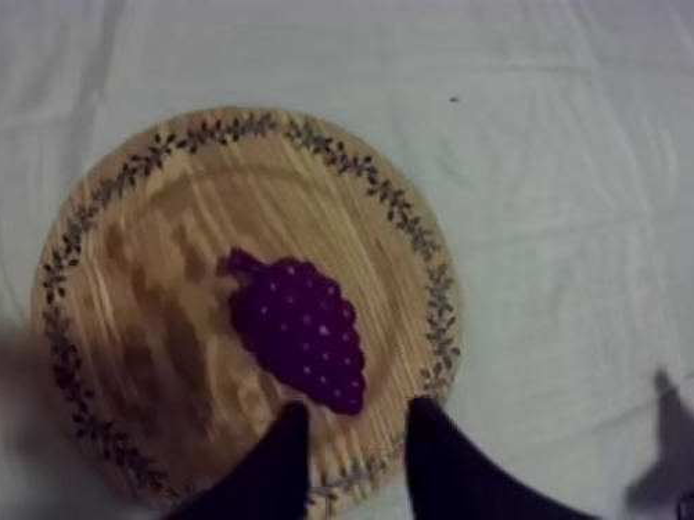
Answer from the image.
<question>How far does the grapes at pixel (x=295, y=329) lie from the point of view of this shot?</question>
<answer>Approx. 373 millimetres.</answer>
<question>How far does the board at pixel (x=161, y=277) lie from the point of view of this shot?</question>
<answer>Approx. 392 millimetres.</answer>
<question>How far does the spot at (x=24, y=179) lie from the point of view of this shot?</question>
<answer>Approx. 383 millimetres.</answer>
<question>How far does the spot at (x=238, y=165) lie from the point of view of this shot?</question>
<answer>Approx. 426 millimetres.</answer>
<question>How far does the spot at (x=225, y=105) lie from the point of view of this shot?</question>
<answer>Approx. 436 millimetres.</answer>
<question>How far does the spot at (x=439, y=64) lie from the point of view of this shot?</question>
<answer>Approx. 492 millimetres.</answer>
